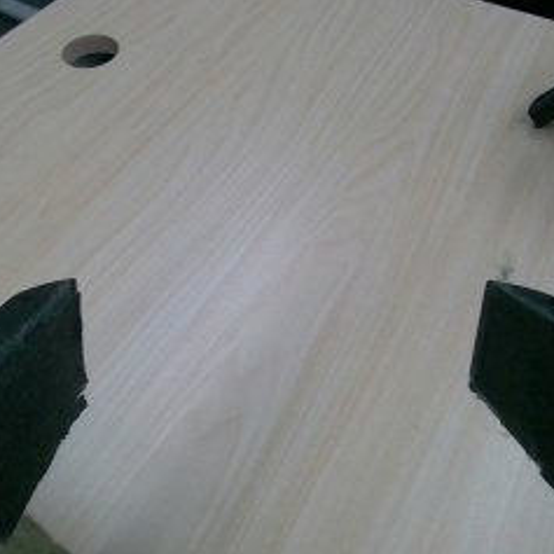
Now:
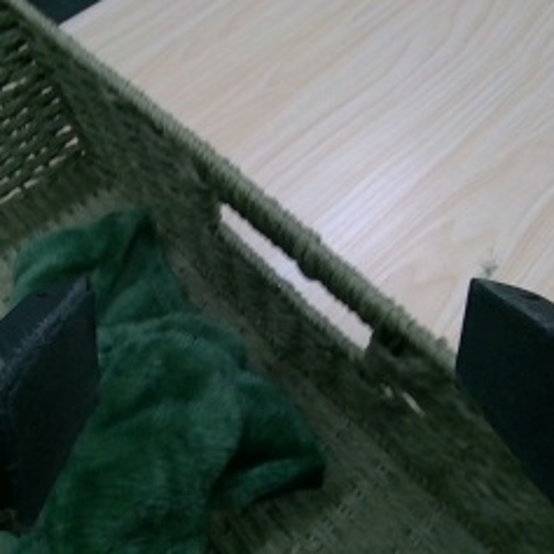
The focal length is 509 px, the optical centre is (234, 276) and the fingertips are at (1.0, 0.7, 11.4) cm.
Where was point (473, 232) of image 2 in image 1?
[259, 358]
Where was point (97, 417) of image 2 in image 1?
out of view
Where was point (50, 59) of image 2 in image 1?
out of view
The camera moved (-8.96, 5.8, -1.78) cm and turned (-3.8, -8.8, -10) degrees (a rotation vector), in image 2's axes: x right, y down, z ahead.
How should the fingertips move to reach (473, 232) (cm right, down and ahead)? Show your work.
Same point in image 1: (259, 358)
Lens distortion: small
Without the rotation = (259, 358) rotated by (3.8, 8.8, 10) degrees = (326, 335)
Shift in x = 326 − 473 = -147 px
Pixels from centre = 326 − 234 = 92 px
Depth = (focal length × move right − pixels from centre × move ahead) / shift = (509 × (-8.96) − 92 × (-1.78)) / (-147) = (-4560.64 − (-163.76)) / (-147) = -4396.88 / (-147) = 29.9 cm
Right of the camera = (x − centre x) × depth / focal length = (473 − 234) × 29.9 / 509 = 14.0 cm
Down from the camera = (y − centre y) × depth / focal length = (232 − 276) × 29.9 / 509 = -2.6 cm
Offset = (right, down, depth) − fingertips = (14.0, -2.6, 29.9) − (1.0, 0.7, 11.4) = (13.0, -3.3, 18.5) cm
Would the fingertips close on that exact spot? no
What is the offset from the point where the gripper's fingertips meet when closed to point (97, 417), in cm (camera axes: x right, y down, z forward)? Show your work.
Same point in image 1: out of view, so can't triangulate
Estimated depth ≈ 20.1 cm
Right of the camera = (x − centre x) × depth / focal length = (97 − 234) × 20.1 / 509 = -5.4 cm
Down from the camera = (y − centre y) × depth / focal length = (417 − 276) × 20.1 / 509 = 5.6 cm
Offset = (right, down, depth) − fingertips = (-5.4, 5.6, 20.1) − (1.0, 0.7, 11.4) = (-6.4, 4.9, 8.7) cm
Would the fingertips close on that exact spot? no
